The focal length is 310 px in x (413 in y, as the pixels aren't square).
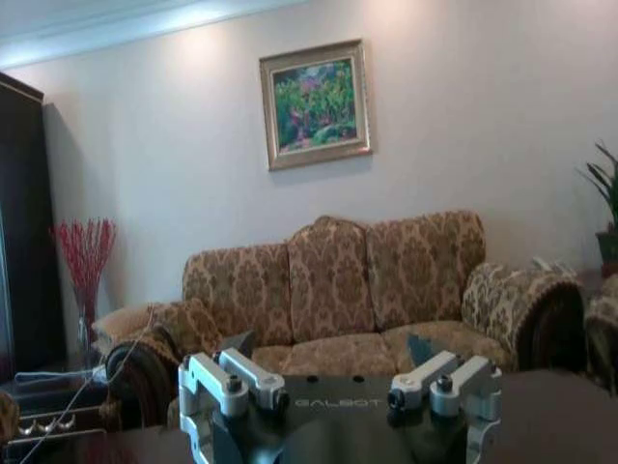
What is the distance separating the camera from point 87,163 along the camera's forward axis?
8.382 feet

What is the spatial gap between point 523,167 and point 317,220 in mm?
1538

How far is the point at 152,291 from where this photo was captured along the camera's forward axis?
8.173 feet

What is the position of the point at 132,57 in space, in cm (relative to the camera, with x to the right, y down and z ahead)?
(-146.2, -110.4, 253.6)

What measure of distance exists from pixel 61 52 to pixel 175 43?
3.301 ft

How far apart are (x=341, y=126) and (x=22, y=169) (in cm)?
239.5

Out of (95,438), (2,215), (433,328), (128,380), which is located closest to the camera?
(95,438)

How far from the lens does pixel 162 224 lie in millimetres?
2495

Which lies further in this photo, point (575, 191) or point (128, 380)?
point (575, 191)

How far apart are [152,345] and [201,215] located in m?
1.052

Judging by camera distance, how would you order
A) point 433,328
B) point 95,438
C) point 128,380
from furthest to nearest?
point 433,328
point 128,380
point 95,438

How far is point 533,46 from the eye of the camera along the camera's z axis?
2268 millimetres

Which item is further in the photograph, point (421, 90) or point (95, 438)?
point (421, 90)

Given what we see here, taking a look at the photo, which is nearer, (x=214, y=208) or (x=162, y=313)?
(x=162, y=313)

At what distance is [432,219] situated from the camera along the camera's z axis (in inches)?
81.41

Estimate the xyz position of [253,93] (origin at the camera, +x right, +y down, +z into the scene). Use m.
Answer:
(-0.459, -0.849, 2.448)

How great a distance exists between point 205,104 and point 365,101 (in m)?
1.255

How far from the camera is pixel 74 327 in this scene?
254.4 cm

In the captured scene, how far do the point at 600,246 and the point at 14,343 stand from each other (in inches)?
158.76

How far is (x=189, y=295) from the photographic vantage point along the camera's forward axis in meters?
2.136

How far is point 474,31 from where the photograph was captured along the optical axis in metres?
2.310

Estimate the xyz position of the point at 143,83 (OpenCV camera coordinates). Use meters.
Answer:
(-1.368, -0.939, 2.524)

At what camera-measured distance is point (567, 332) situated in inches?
53.98
